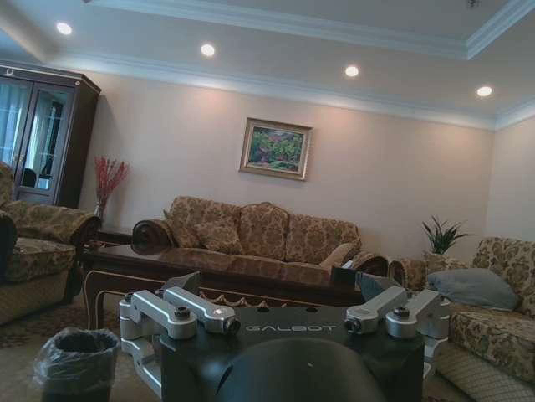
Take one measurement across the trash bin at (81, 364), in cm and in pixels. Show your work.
Real size ≈ 24.6 cm
Endpoints: (35, 364), (115, 364)
Size in pixels = 115 - 35 = 80 px
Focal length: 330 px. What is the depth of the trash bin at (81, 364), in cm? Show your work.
Distance from the camera = focal length × real size / size in pixels = 330 × 24.6 / 80 = 101.5 cm
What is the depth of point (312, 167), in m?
3.70
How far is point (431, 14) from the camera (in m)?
2.49
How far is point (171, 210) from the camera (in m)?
3.35
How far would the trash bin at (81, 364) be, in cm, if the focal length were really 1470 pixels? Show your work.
Distance from the camera = focal length × real size / size in pixels = 1470 × 24.6 / 80 = 452.0 cm
